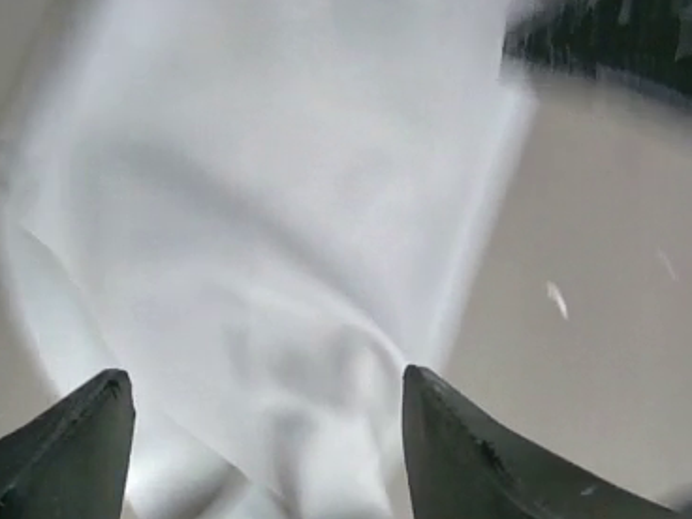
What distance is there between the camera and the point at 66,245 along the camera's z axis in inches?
8.07

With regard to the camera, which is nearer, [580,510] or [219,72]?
[580,510]

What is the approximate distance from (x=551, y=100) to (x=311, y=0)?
0.106 meters

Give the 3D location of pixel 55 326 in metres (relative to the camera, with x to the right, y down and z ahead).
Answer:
(-0.086, 0.020, 0.208)

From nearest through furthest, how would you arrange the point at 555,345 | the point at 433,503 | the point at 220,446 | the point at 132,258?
the point at 433,503
the point at 132,258
the point at 220,446
the point at 555,345

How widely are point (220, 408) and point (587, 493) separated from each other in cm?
17.2

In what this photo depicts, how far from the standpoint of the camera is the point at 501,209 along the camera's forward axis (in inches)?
11.19

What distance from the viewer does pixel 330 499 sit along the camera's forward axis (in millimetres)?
272

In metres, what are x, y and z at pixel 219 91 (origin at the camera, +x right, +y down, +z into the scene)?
(-0.038, -0.050, 0.220)

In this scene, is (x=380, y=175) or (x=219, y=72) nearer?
(x=219, y=72)

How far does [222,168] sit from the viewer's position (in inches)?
8.86

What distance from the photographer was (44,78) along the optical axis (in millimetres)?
194

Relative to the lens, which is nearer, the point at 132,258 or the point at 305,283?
the point at 132,258

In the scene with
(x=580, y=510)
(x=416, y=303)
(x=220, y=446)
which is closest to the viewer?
(x=580, y=510)

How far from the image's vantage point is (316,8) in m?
0.230

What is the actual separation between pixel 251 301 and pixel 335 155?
5.5 cm

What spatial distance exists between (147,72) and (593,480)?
0.544ft

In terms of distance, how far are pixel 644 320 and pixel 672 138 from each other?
0.259 feet

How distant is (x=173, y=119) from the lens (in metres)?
0.214

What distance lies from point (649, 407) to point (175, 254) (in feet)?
0.797

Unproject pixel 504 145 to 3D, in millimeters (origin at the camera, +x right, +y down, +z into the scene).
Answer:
(57, -41, 279)

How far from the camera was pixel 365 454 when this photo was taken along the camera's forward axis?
276 millimetres

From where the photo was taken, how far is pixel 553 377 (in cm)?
31.7
